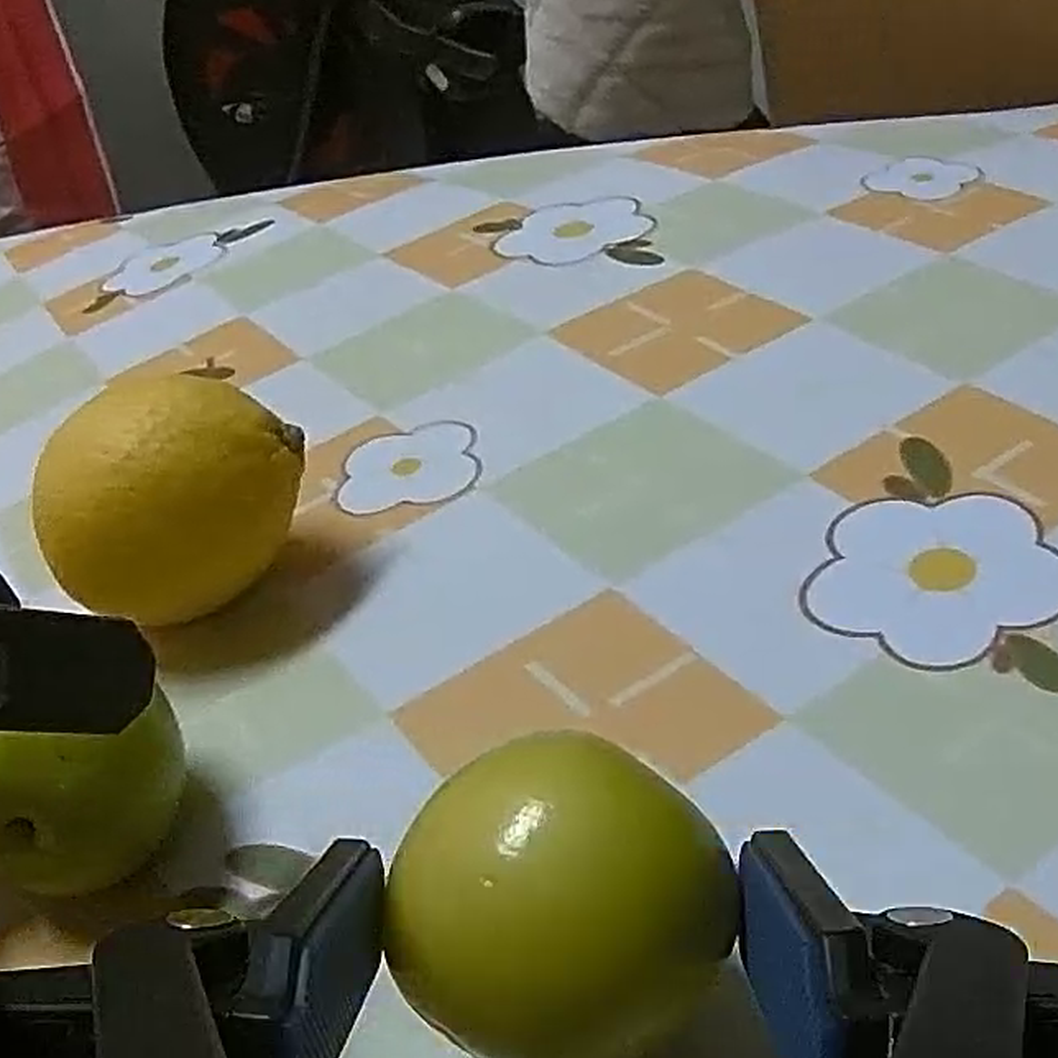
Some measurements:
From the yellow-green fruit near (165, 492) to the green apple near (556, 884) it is 15.6 cm.
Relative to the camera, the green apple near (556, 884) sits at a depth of 12.9 cm.
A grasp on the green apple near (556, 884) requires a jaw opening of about 3.9 cm.
